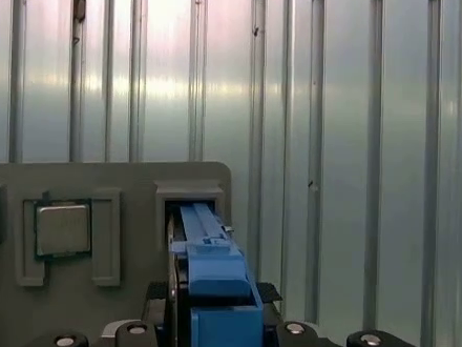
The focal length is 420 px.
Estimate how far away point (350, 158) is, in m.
0.28
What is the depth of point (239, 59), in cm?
27.7
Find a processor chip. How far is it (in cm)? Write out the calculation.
Location: (62, 230)
Opposite edges: (36, 229), (89, 229)
Apparent span = 89 - 36 = 53 px
Physical span ≈ 3.2 cm
Depth = focal length * physical span / apparent span = 420 * 3.2 / 53 = 25.4 cm
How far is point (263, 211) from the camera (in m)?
0.28
